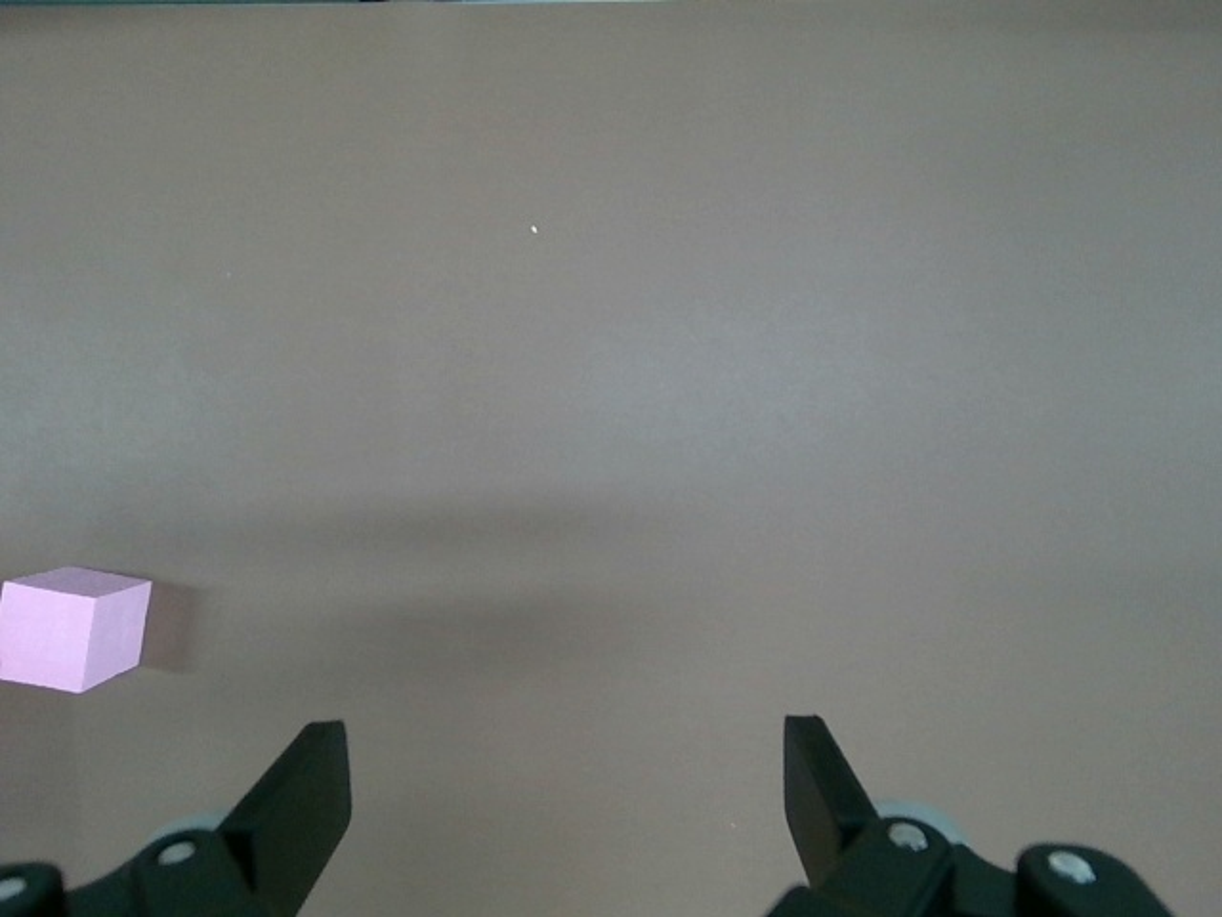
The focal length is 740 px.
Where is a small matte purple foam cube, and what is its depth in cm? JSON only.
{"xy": [69, 619], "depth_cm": 47.0}
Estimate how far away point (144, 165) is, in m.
0.522
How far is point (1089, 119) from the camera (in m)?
0.522
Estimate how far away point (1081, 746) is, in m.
0.534
